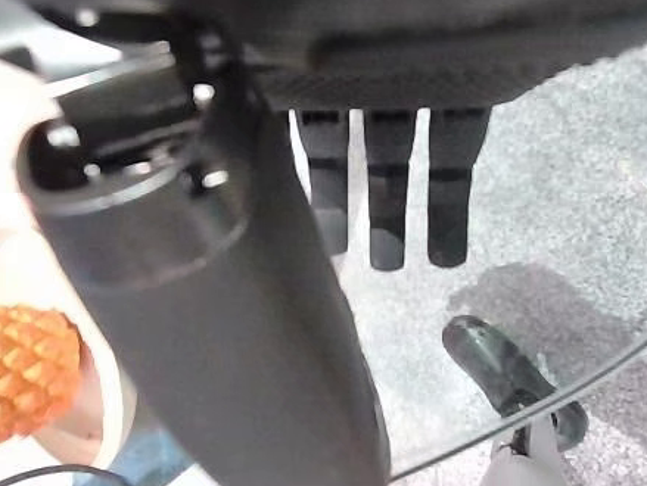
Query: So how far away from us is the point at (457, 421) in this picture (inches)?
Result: 24.0in
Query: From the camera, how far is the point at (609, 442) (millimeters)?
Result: 510mm
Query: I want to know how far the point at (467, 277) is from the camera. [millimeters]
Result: 568mm
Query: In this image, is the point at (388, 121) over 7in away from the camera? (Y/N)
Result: N
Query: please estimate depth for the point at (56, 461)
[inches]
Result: 13.1in
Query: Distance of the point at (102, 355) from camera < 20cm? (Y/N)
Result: N
